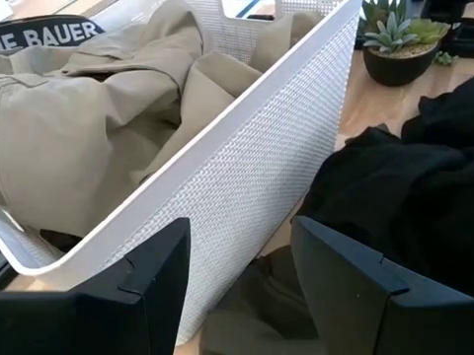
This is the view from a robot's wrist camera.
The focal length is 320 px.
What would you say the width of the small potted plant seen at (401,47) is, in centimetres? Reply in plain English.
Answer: The small potted plant seen at (401,47) has a width of 10.0 centimetres.
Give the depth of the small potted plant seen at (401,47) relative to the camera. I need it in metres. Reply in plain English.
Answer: Looking through the camera, the small potted plant seen at (401,47) is about 0.467 metres away.
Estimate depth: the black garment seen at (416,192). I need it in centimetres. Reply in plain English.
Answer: Along the camera's viewing axis, the black garment seen at (416,192) is 20.8 centimetres out.
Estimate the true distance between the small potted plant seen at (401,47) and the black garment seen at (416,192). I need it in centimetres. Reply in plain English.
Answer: The segment joining the small potted plant seen at (401,47) and the black garment seen at (416,192) has a length of 36.3 centimetres.
